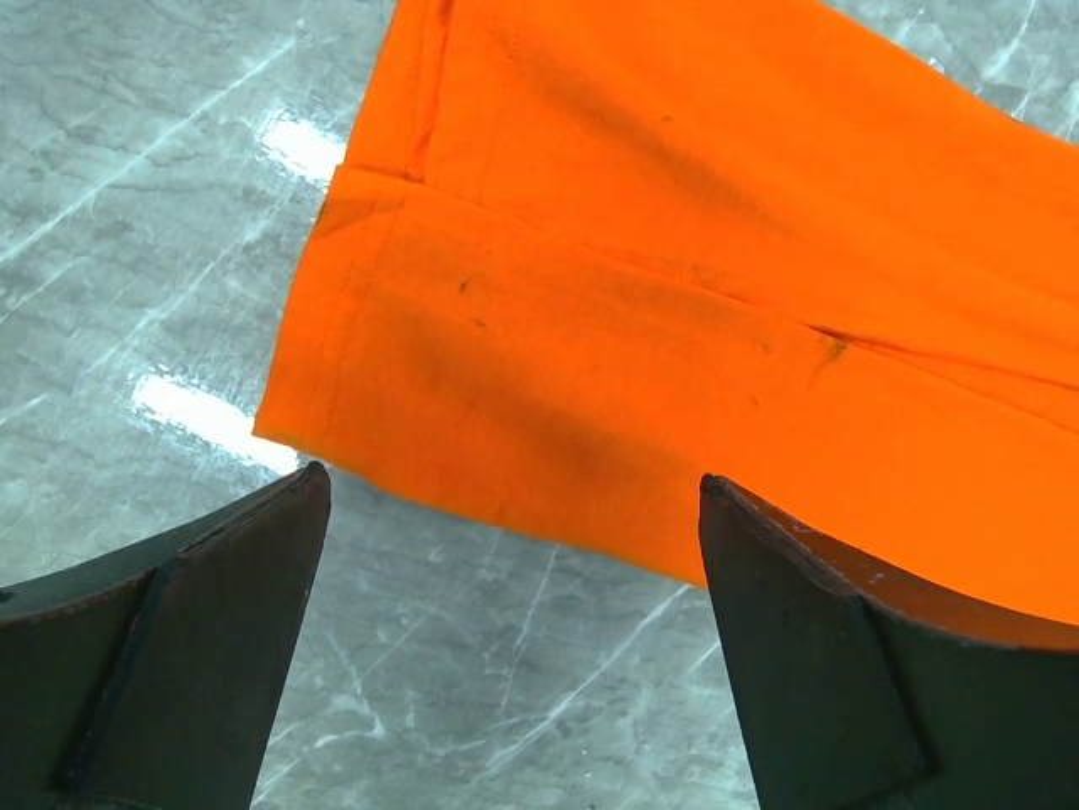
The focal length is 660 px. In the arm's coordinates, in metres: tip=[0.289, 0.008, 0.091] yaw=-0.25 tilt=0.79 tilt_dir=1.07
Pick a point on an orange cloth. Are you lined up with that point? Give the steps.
Orange cloth: pixel (634, 248)
Where the gripper would land if it went straight down: (468, 433)
Offset right in the picture ≈ 0.056 m
Offset up in the picture ≈ 0.062 m
Picture right, in the arm's axes = (cos(yaw), sin(yaw)) = (cos(-0.25), sin(-0.25)) = (0.969, -0.247)
Picture up, in the arm's axes = (-sin(yaw), cos(yaw)) = (0.247, 0.969)
Move = offset right × picture right + offset up × picture up = 0.056 × (0.969, -0.247) + 0.062 × (0.247, 0.969) = (0.070, 0.046) m
Goal = tip + move = (0.289, 0.008) + (0.070, 0.046) = (0.359, 0.054) m
Distance to move = √(0.070² + 0.046²) = 0.084 m
Lined up (within 0.02 m)? 0.084 ≥ 0.02, so no
